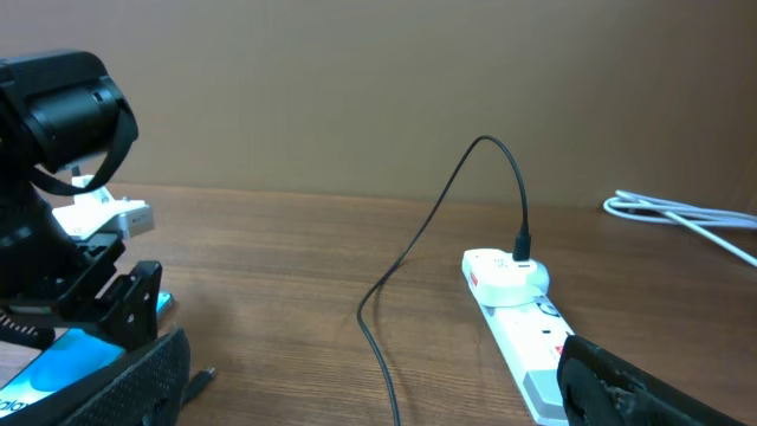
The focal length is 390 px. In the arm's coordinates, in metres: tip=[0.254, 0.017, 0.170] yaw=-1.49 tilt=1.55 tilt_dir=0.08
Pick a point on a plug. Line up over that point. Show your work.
Plug: at (204, 379)
Where the gripper would land: below the image
Offset right in the image ≈ -0.132 m
Offset up in the image ≈ 0.146 m
Image right, in the arm's axes = (cos(yaw), sin(yaw)) = (cos(-1.49), sin(-1.49)) = (0.081, -0.997)
Image up, in the arm's axes = (-sin(yaw), cos(yaw)) = (0.997, 0.081)
Move = offset right × image right + offset up × image up = -0.132 × (0.081, -0.997) + 0.146 × (0.997, 0.081) = (0.135, 0.143) m
Goal = tip + move = (0.254, 0.017) + (0.135, 0.143) = (0.389, 0.160) m
Length of the move = √(0.135² + 0.143²) = 0.197 m
Lined up to begin with (within 0.02 m)? 0.197 ≥ 0.02, so no
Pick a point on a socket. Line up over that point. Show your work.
Socket: at (519, 314)
Where the gripper would land: below the image
Offset right in the image ≈ 0.136 m
Offset up in the image ≈ 0.204 m
Image right, in the arm's axes = (cos(yaw), sin(yaw)) = (cos(-1.49), sin(-1.49)) = (0.081, -0.997)
Image up, in the arm's axes = (-sin(yaw), cos(yaw)) = (0.997, 0.081)
Move = offset right × image right + offset up × image up = 0.136 × (0.081, -0.997) + 0.204 × (0.997, 0.081) = (0.214, -0.119) m
Goal = tip + move = (0.254, 0.017) + (0.214, -0.119) = (0.468, -0.102) m
Length of the move = √(0.214² + (-0.119)²) = 0.245 m
Lined up to begin with (within 0.02 m)? 0.245 ≥ 0.02, so no
